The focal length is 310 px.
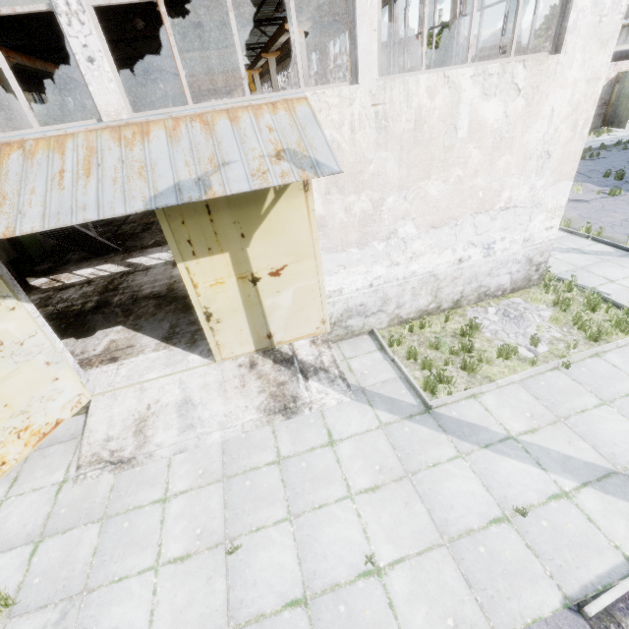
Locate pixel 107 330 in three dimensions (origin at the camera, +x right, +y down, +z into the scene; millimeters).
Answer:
(-6177, 484, 9391)

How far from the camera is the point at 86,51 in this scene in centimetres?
429

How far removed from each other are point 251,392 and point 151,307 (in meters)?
5.52

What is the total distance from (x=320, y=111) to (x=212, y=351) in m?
5.34

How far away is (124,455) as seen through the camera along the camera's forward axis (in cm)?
611

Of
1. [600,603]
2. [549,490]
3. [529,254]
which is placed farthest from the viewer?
[529,254]

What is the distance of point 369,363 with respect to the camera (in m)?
7.43

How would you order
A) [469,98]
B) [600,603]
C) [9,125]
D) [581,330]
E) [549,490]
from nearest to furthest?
[600,603], [549,490], [469,98], [581,330], [9,125]

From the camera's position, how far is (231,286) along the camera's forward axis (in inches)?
260

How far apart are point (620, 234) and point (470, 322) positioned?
821 cm

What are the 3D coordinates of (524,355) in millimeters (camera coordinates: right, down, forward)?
(4670, 908, 7000)

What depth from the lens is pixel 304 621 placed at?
12.7 feet

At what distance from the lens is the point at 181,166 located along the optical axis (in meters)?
4.35

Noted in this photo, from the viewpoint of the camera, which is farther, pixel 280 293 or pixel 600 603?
pixel 280 293

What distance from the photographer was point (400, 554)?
431 cm

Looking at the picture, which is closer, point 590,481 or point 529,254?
point 590,481

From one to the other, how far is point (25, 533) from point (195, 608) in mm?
3409

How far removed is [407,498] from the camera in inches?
192

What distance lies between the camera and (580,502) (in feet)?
14.9

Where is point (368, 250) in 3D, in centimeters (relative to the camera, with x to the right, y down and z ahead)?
(120, -144, 704)

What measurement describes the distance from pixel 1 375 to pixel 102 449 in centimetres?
217

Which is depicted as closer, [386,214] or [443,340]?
[386,214]

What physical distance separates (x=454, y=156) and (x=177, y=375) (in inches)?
304
